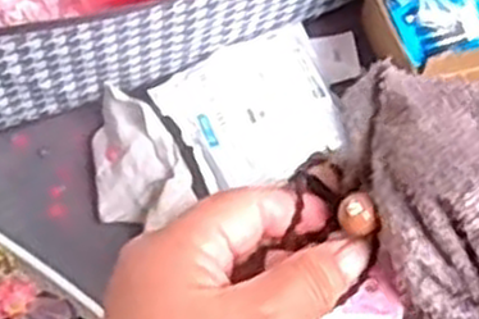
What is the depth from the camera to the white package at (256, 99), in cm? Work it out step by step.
Edges: (160, 114), (306, 33)
True span across the view ≈ 15.8 cm
Apparent span = √((306 - 160)² + (114 - 33)²) = 167 px
Focal length ≈ 960 px
Depth = focal length × true span / apparent span = 960 × 15.8 / 167 = 90.8 cm
